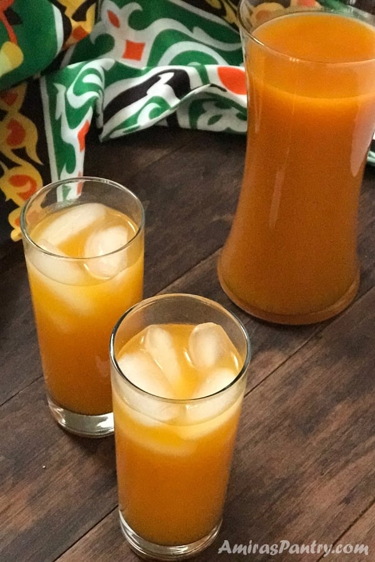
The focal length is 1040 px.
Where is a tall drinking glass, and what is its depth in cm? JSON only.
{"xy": [82, 290], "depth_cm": 52.0}
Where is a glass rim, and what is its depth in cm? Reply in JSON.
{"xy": [193, 298], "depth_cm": 51.2}
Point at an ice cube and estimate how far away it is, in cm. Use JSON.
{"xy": [72, 222], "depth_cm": 55.2}
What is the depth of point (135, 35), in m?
0.806
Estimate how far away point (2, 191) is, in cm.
69.6
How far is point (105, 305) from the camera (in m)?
0.530
